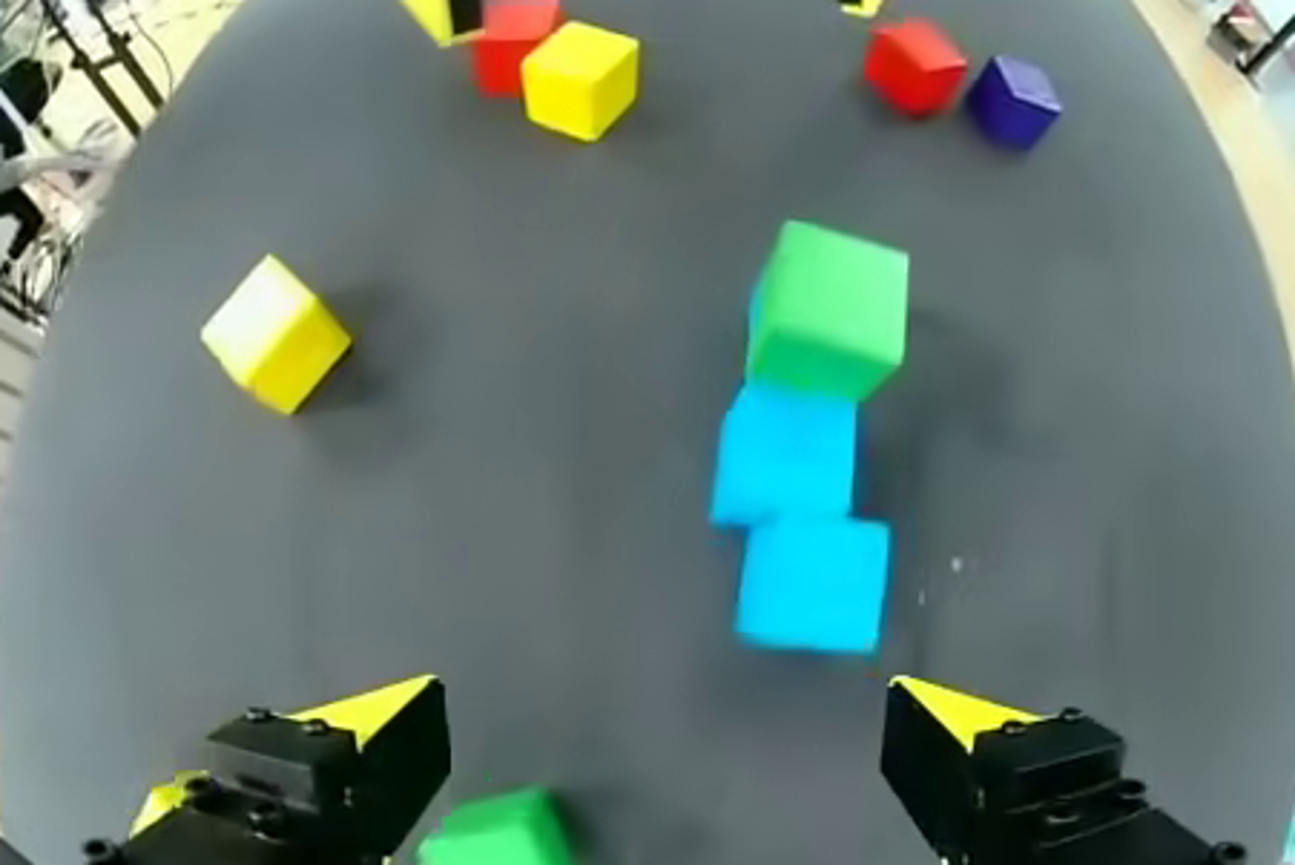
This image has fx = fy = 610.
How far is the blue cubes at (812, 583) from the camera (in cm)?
14.7
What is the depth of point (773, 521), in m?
0.145
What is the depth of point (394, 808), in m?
0.075
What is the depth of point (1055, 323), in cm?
20.3
